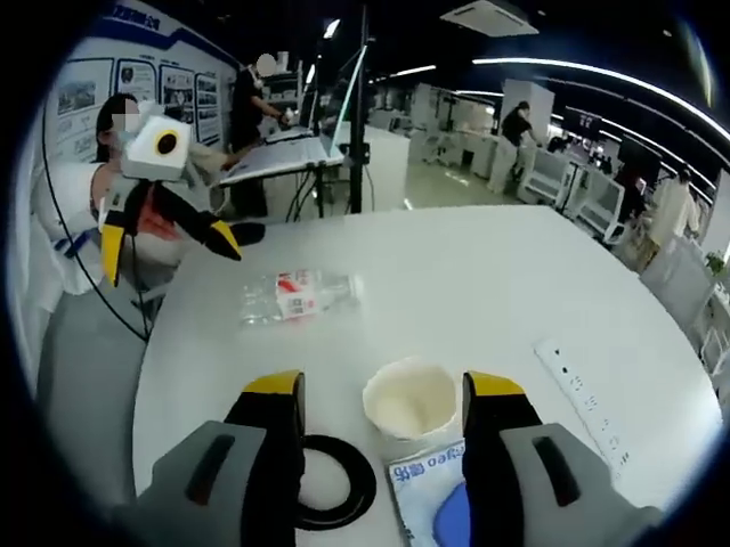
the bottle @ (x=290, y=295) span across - 6 centimeters.
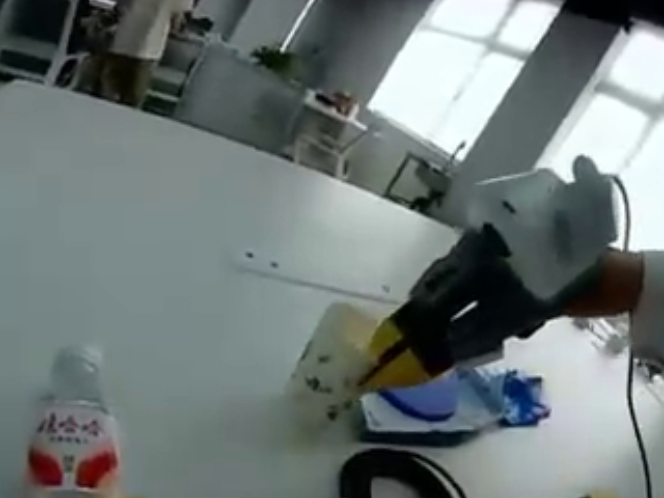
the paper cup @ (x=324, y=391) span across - 4 centimeters.
